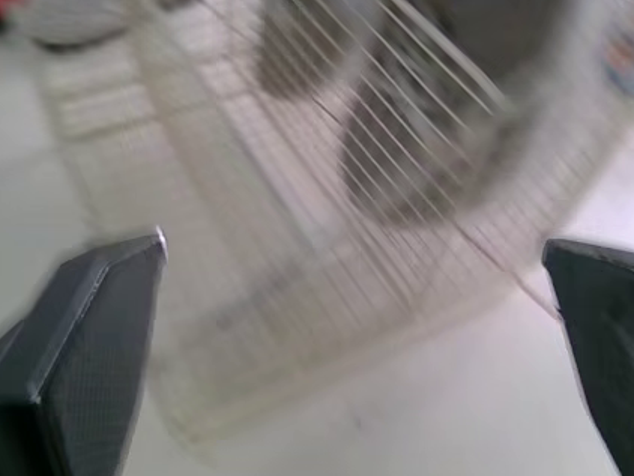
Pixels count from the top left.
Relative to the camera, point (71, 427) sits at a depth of 6.5 cm.
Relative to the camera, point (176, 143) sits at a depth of 41.2 cm.
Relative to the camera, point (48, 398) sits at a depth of 6.1 cm.
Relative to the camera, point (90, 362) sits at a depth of 7.0 cm.
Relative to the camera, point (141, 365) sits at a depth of 9.2 cm.
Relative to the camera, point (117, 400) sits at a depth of 8.0 cm.
